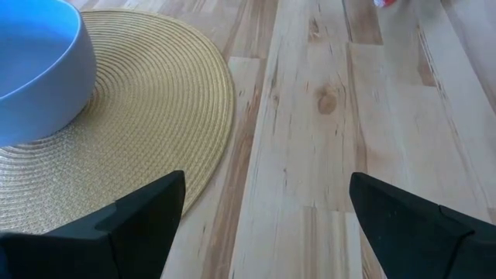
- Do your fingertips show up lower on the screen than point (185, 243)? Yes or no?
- No.
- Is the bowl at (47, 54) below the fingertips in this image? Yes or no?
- No.
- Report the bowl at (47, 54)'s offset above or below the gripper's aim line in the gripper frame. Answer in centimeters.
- Go 5.3cm up.
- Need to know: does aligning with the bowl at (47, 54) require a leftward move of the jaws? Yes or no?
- yes
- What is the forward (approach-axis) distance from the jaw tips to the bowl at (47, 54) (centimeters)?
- I'd say 17.4cm.
